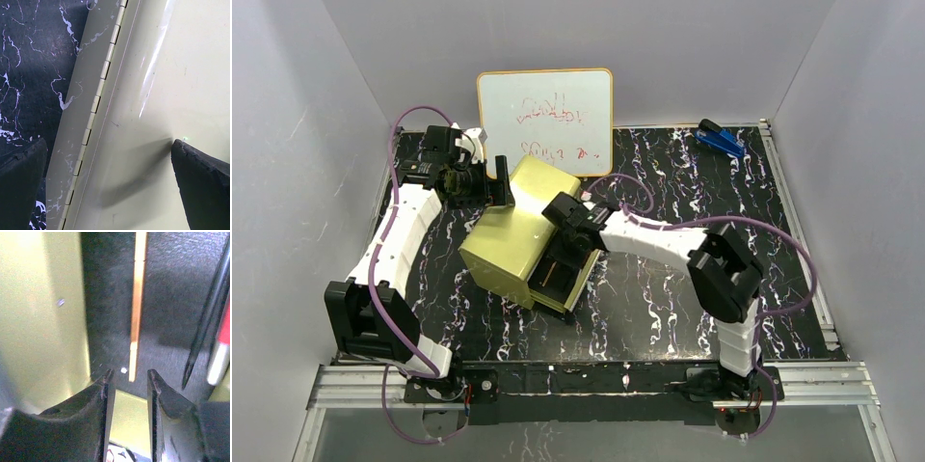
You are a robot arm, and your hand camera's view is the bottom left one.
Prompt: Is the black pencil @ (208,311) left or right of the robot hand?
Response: Right.

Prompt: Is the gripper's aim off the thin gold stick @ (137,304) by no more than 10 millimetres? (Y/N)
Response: N

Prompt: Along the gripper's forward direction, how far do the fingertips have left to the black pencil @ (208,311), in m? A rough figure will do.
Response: Around 0.03 metres forward.

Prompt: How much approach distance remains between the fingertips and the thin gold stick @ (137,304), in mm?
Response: 42 millimetres or so.

